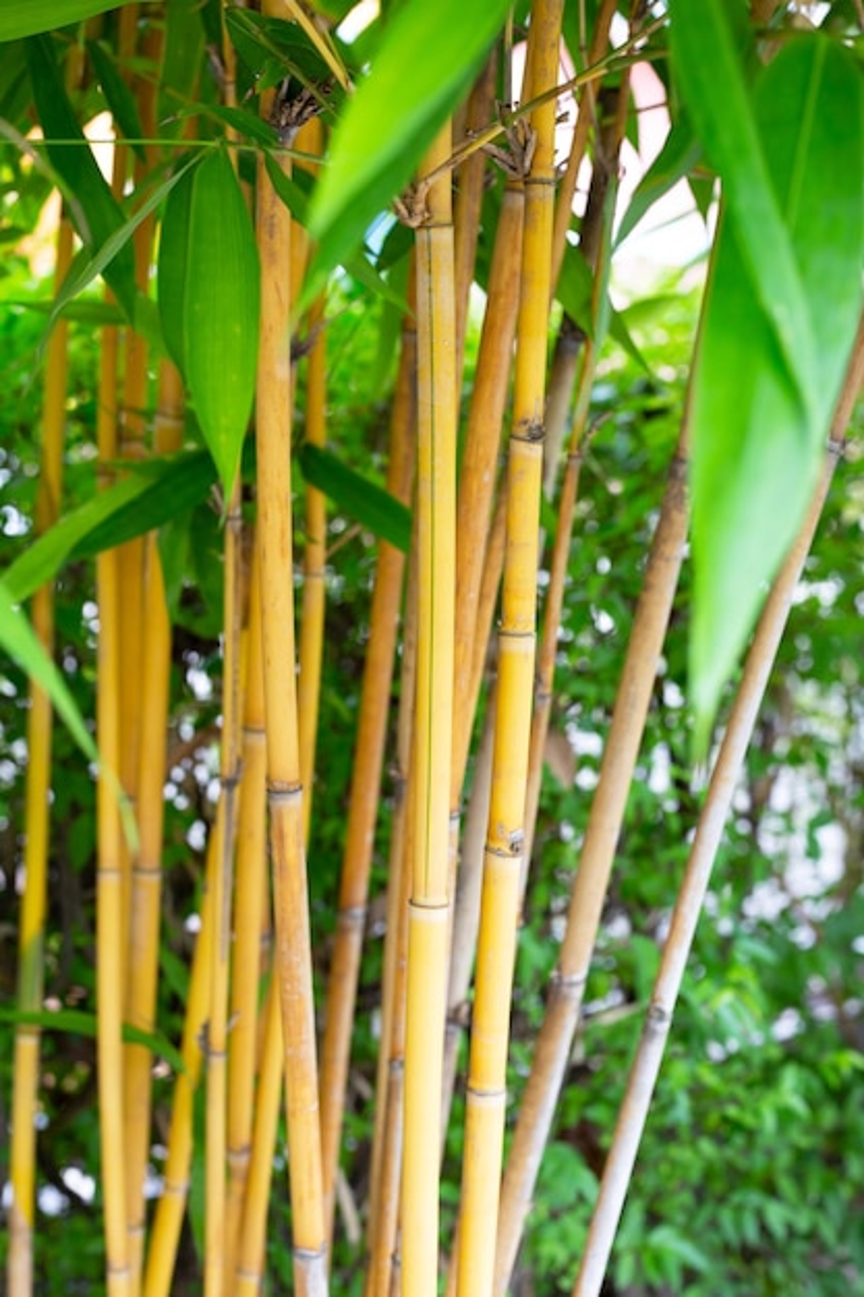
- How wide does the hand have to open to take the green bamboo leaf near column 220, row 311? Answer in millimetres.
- About 45 millimetres
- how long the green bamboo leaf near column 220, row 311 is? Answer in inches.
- About 8.2 inches
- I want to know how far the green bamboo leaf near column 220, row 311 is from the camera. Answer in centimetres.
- About 127.3 centimetres
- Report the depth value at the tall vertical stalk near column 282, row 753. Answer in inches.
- About 53.8 inches
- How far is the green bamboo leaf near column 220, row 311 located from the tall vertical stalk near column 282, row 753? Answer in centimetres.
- About 28.9 centimetres
